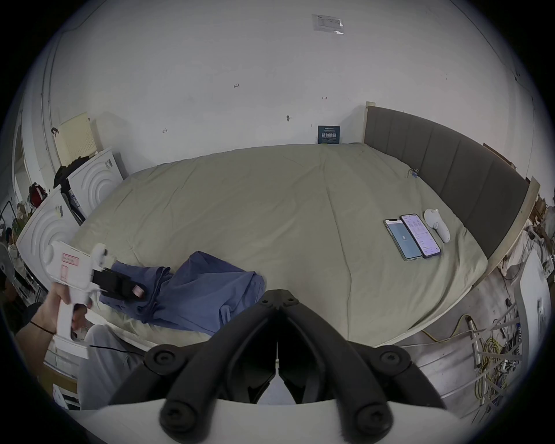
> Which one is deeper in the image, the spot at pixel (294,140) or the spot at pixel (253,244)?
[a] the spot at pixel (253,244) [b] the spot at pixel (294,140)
b
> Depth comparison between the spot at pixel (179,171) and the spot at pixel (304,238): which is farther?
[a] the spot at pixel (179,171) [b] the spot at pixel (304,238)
a
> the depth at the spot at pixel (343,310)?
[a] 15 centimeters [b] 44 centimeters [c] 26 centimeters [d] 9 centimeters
c
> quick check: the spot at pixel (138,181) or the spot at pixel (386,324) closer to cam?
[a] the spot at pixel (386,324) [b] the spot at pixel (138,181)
a
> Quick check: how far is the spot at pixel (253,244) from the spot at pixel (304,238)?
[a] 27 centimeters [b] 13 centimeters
b
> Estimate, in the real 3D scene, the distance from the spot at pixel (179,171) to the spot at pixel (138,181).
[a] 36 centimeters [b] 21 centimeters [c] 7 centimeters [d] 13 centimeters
a
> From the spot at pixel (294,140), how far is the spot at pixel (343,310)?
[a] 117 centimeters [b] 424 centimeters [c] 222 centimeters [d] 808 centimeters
a
